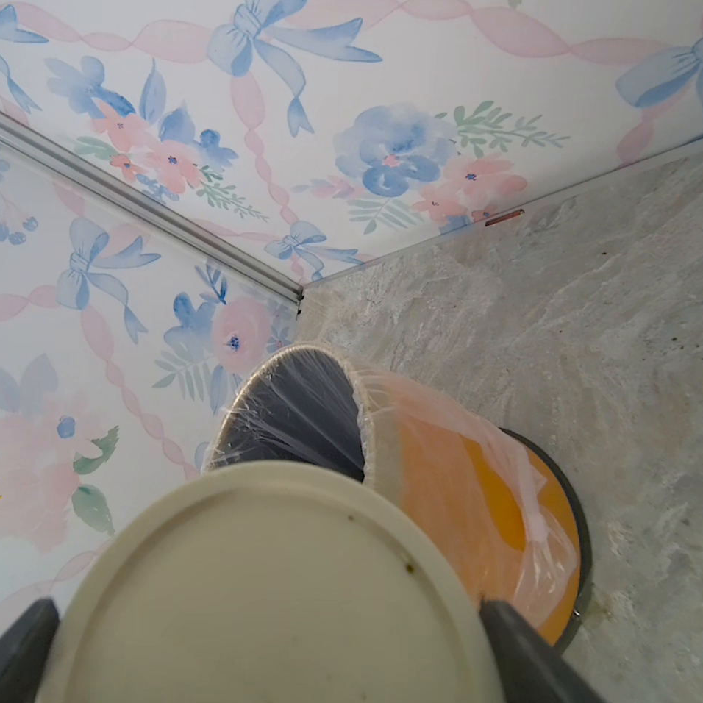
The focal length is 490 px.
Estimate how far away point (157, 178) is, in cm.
78.3
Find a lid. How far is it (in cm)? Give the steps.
Position in the image: (345, 698)
Edges: (61, 625), (479, 625)
Span in pixels = 479 - 61 = 418 px
Real span: about 7.4 cm
Depth = focal length * real span / span in pixels = 490 * 7.4 / 418 = 8.7 cm
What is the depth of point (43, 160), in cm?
76.1
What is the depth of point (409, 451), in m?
0.319
